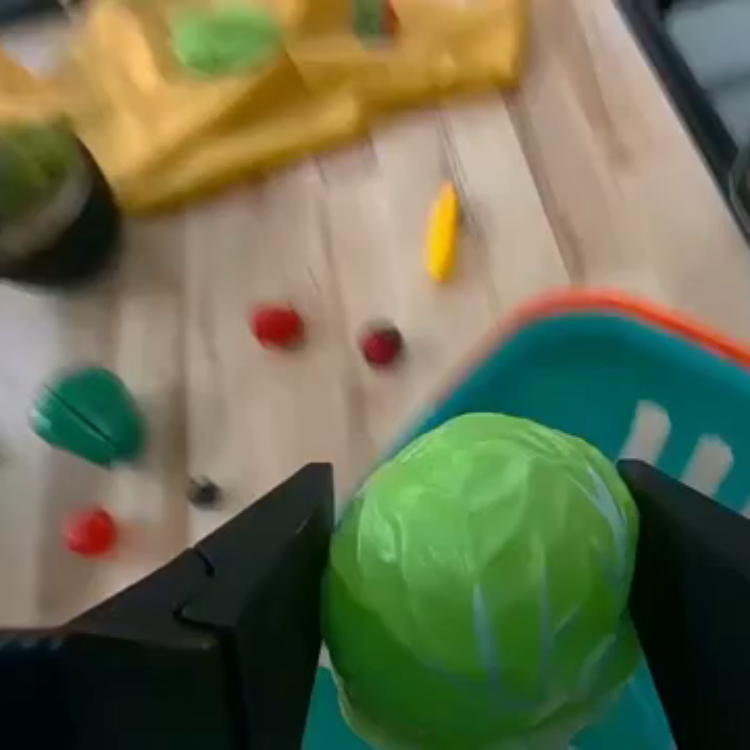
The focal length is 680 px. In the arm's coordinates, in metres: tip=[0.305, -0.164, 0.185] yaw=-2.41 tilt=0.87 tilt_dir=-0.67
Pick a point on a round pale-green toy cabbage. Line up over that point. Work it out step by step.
Round pale-green toy cabbage: pixel (480, 567)
Where the gripper would land: (485, 498)
Gap right in the picture ≈ 0.002 m
Gap up in the picture ≈ -0.018 m
Picture right, in the arm's axes = (cos(yaw), sin(yaw)) = (cos(-2.41), sin(-2.41)) = (-0.744, -0.668)
Picture up, in the arm's axes = (-sin(yaw), cos(yaw)) = (0.668, -0.744)
Move = gap right × picture right + gap up × picture up = 0.002 × (-0.744, -0.668) + (-0.018) × (0.668, -0.744) = (-0.014, 0.012) m
Target = tip + move = (0.305, -0.164) + (-0.014, 0.012) = (0.291, -0.152) m
Length of the move = √((-0.014)² + 0.012²) = 0.018 m
Lined up already (within 0.02 m)? 0.018 < 0.02, so yes
